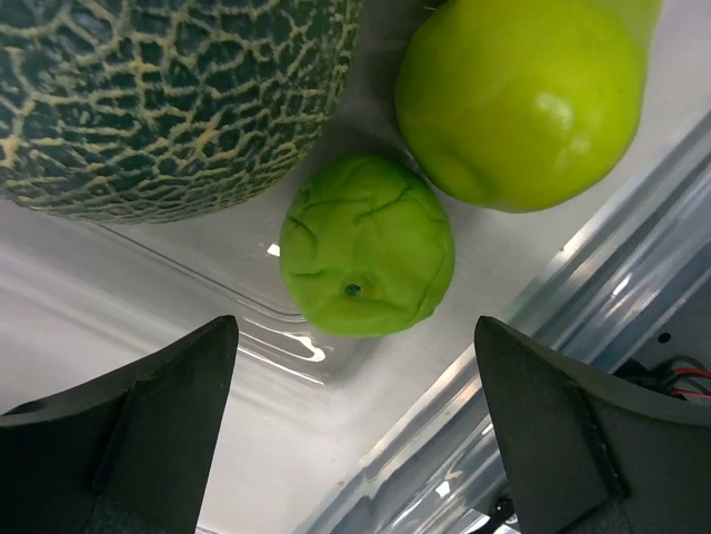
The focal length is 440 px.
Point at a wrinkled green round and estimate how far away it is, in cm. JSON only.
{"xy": [368, 245], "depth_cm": 13.5}
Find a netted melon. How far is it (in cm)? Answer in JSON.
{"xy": [168, 100], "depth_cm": 7.3}
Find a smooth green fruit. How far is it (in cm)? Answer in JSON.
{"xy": [522, 100], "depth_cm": 11.2}
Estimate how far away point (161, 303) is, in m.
0.221
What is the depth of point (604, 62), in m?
0.105
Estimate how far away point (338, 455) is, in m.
0.263
